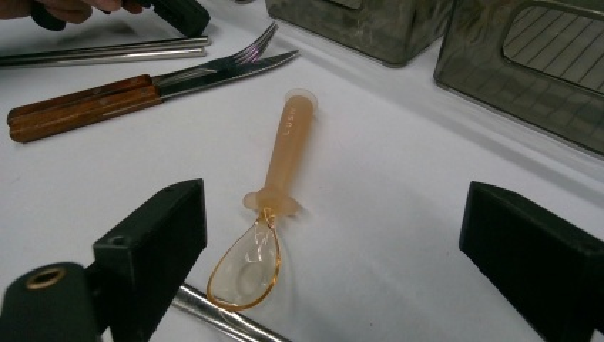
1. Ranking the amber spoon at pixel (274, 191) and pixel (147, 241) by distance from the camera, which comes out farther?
I think the amber spoon at pixel (274, 191).
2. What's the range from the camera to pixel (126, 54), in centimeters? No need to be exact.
About 27 centimeters from the camera.
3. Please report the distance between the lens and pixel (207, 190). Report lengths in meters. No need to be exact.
0.17 meters.
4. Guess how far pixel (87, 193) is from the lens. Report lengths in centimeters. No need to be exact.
Around 18 centimeters.
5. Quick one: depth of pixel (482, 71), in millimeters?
Roughly 176 millimeters from the viewpoint.
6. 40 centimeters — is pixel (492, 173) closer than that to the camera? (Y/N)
Y.
